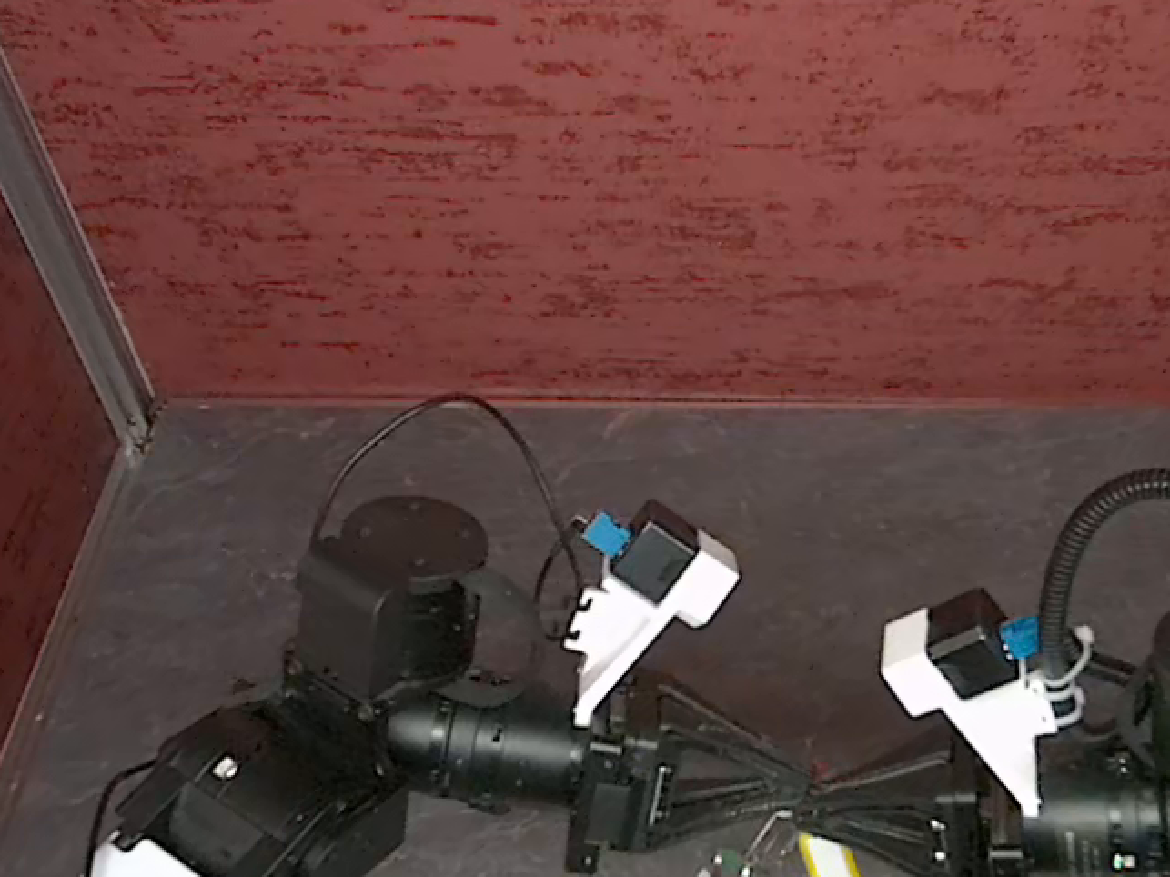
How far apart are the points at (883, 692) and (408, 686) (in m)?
0.188
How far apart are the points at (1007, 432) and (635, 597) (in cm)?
76.9
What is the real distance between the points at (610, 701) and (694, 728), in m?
0.037
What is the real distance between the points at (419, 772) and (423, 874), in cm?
42.7
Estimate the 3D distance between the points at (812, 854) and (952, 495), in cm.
62.9
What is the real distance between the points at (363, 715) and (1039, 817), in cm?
27.6
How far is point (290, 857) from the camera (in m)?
0.478
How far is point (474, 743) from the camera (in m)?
0.546
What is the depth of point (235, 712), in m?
0.522
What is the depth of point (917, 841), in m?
0.591
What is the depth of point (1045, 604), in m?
0.481
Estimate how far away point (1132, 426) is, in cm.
123.3
